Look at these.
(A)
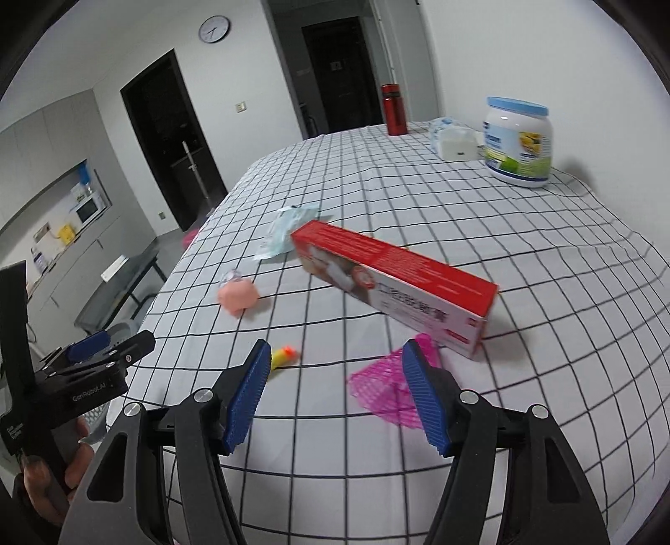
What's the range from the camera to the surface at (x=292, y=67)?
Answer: 238.8 centimetres
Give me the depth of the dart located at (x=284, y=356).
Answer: 21.4 centimetres
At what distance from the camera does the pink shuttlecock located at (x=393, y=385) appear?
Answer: 18.1 centimetres
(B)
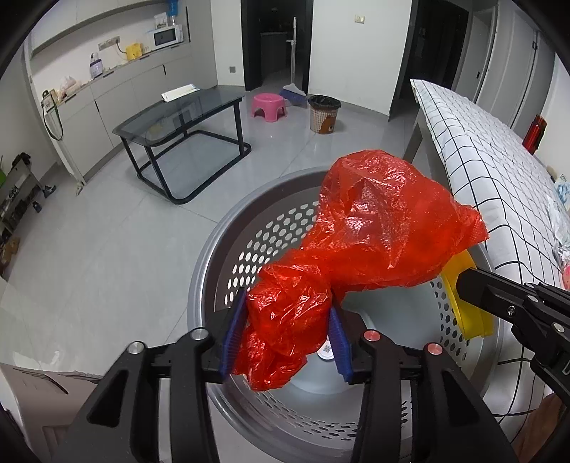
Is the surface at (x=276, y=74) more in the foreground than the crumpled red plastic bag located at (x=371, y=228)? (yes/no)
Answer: No
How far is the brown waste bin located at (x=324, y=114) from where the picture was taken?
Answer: 146.6 centimetres
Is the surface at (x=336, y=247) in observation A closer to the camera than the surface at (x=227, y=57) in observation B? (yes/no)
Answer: Yes
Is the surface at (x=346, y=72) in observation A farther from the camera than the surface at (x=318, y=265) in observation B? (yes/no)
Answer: Yes
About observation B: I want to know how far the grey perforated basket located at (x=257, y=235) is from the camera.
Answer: 21.0 centimetres
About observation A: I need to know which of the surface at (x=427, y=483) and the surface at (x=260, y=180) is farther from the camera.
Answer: The surface at (x=260, y=180)
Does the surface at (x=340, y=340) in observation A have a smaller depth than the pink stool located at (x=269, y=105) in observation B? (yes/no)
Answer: Yes
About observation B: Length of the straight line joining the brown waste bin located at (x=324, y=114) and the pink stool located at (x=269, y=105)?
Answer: 49.7 centimetres
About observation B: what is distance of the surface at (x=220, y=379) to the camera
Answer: 5.9 centimetres
